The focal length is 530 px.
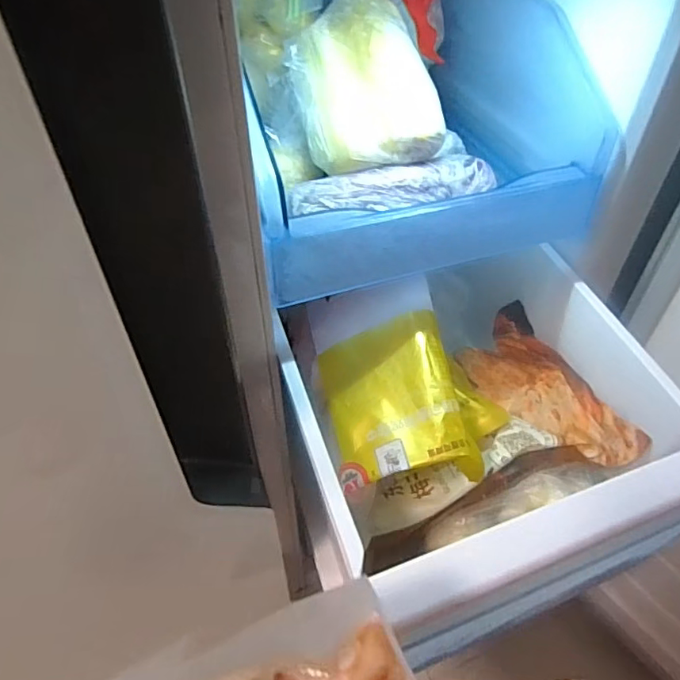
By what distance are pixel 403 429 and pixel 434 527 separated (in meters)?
0.116

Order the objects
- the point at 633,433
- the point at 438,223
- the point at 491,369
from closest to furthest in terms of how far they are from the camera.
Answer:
the point at 438,223 < the point at 633,433 < the point at 491,369

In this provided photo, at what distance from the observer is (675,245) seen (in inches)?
16.31

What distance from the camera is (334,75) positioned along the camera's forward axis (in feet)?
1.304

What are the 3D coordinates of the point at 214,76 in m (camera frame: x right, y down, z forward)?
(-0.059, -0.125, 0.248)

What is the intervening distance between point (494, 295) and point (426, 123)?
21.8 cm

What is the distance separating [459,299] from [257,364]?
0.279 meters

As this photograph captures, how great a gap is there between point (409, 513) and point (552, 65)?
39.6 centimetres

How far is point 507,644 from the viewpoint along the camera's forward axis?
0.811m

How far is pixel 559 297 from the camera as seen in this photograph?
49.8 cm

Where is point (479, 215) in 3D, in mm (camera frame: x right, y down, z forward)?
(109, -97, 393)

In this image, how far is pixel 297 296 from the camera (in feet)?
1.268

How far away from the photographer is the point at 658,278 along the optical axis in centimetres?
43.9

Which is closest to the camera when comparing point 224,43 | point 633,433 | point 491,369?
point 224,43

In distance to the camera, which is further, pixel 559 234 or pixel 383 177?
pixel 559 234

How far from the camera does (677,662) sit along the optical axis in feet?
2.059

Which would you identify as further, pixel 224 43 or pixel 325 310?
pixel 325 310

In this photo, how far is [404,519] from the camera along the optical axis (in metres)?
0.448

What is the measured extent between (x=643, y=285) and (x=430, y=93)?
25.7 centimetres

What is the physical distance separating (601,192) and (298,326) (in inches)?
11.39

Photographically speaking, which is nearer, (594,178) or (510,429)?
(594,178)

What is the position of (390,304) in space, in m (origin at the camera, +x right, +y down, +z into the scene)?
(0.045, -0.032, 0.452)

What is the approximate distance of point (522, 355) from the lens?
1.694 ft
